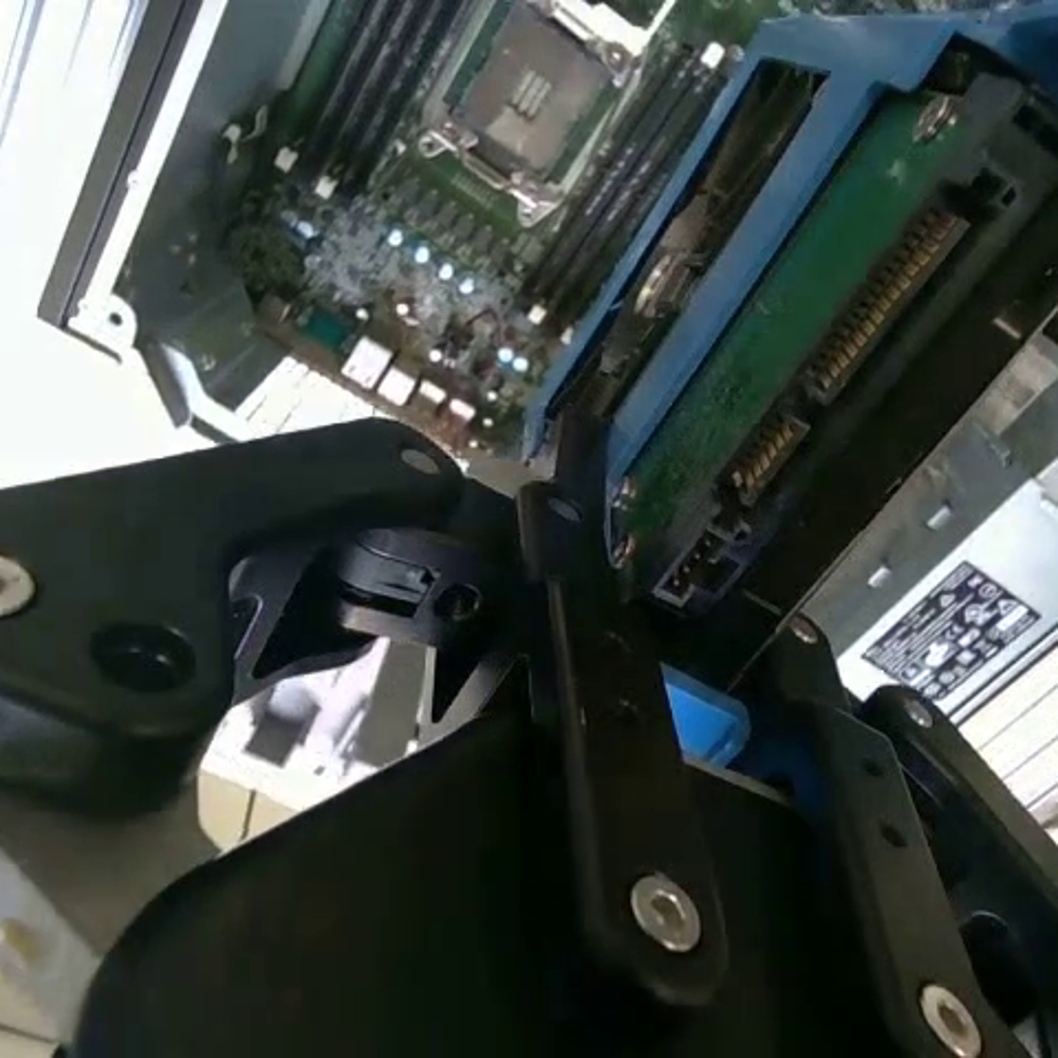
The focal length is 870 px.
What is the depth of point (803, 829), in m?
0.089
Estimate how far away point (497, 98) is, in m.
0.404
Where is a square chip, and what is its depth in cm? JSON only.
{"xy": [538, 87], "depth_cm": 40.1}
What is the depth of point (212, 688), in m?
0.064
